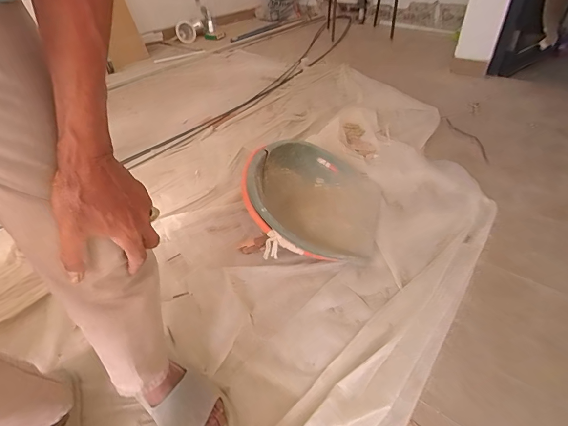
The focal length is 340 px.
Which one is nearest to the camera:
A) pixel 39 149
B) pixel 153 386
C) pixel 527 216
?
pixel 39 149

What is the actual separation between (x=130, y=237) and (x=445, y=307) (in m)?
0.747

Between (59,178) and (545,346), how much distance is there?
3.051ft

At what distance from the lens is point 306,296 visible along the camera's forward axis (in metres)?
0.829

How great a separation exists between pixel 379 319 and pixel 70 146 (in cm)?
69.5

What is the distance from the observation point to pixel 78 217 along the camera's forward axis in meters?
0.319

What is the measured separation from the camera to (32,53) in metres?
0.312

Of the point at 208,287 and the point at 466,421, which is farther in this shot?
the point at 208,287

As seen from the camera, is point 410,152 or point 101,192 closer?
point 101,192

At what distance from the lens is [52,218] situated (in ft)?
1.075

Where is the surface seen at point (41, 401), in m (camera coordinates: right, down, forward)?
(-0.357, 0.277, 0.493)

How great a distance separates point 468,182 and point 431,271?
1.240 ft

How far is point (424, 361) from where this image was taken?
2.318 ft

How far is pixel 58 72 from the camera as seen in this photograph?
29.6 cm

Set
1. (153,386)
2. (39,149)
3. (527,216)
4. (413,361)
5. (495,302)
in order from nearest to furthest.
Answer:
(39,149) → (153,386) → (413,361) → (495,302) → (527,216)

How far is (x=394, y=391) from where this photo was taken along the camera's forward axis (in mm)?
631

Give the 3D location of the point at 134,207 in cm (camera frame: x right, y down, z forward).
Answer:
(-16.0, -0.6, 35.8)

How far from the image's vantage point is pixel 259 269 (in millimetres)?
874

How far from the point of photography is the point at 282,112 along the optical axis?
5.434 feet

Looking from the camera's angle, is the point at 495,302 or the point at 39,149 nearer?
the point at 39,149

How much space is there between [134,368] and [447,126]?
1469 millimetres

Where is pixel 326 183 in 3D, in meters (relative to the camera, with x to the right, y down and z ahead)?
(0.147, -0.101, 1.150)

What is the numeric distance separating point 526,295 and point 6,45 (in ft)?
3.434
